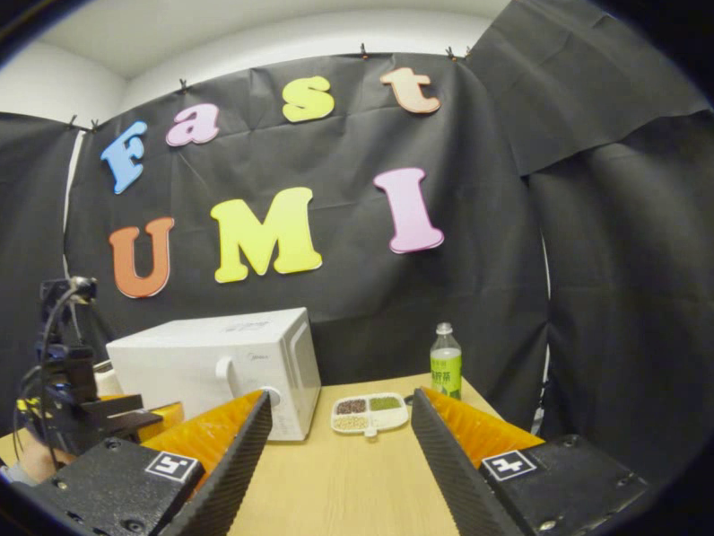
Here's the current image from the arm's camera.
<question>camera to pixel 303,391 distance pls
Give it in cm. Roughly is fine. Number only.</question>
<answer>52</answer>
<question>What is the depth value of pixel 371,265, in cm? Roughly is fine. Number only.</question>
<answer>85</answer>
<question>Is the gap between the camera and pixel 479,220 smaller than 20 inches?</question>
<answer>No.</answer>
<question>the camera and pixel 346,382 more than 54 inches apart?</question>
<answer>No.</answer>
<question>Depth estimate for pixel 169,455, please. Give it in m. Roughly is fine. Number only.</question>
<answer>0.06</answer>
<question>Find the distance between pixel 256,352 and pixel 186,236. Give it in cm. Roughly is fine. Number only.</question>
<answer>69</answer>
